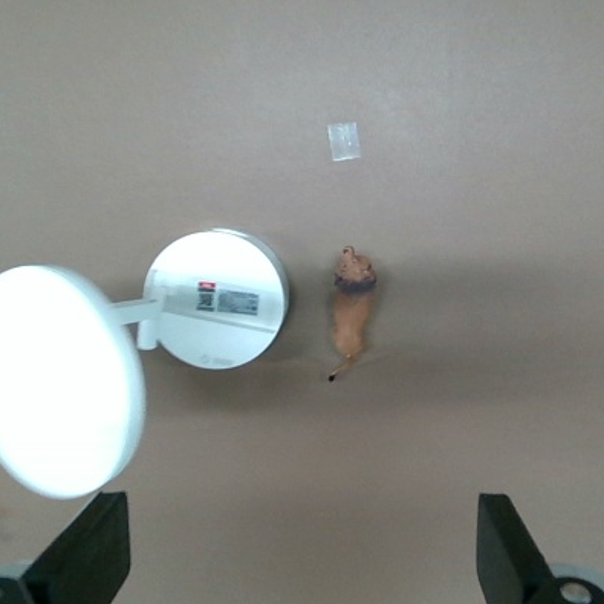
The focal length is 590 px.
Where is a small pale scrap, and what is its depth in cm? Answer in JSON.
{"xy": [341, 139], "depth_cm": 49.7}
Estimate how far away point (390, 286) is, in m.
0.52
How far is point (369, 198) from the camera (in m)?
0.51
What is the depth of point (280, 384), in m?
0.54
